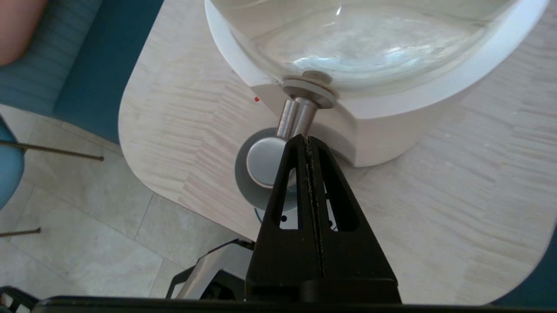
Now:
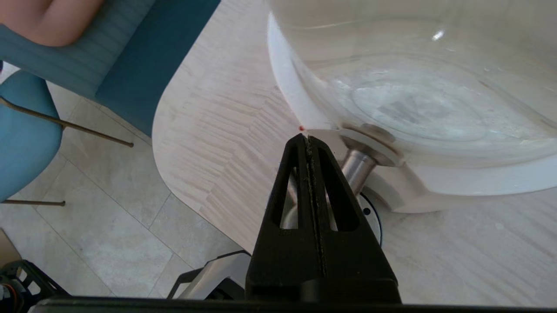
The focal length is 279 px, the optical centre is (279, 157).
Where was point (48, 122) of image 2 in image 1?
[6, 148]
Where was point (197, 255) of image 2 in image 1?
[188, 256]
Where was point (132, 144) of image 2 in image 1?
[102, 158]
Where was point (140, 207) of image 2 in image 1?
[122, 219]
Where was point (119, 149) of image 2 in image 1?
[90, 165]
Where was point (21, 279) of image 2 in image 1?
[8, 305]
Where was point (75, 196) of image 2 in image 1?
[50, 220]
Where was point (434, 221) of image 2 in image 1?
[394, 170]
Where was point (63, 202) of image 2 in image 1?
[39, 229]
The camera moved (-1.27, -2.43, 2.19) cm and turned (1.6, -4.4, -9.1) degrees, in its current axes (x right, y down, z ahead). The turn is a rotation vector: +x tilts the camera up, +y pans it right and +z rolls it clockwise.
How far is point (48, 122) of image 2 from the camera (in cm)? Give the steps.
Match in image 1: (6, 148)
Lens distortion: small
With the camera's turn undone = (6, 148) rotated by (-1.6, 4.4, 9.1) degrees = (49, 118)
Parallax in y = 118 - 122 = -4 px, too small to triangulate
Estimated depth ≈ 109.9 cm
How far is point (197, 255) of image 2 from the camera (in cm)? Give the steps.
Match in image 1: (188, 256)
Lens distortion: small
With the camera's turn undone = (188, 256) rotated by (-1.6, 4.4, 9.1) degrees = (196, 249)
Parallax in y = 249 - 255 = -6 px, too small to triangulate
Estimated depth ≈ 122.9 cm
